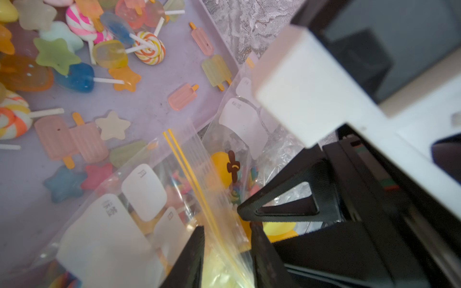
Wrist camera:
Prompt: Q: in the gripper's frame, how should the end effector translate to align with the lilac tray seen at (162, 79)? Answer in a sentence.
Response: The end effector points straight at the lilac tray seen at (162, 79) after shifting 6.2 cm to the left and 6.8 cm up.

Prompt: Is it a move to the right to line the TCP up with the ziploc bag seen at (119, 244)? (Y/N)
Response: N.

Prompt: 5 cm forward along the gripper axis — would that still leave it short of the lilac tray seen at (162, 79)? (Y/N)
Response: Y.

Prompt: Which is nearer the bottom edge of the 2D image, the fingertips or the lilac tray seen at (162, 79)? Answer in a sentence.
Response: The fingertips are closer to the bottom edge than the lilac tray seen at (162, 79).

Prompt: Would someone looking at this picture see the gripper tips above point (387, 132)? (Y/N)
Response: N.

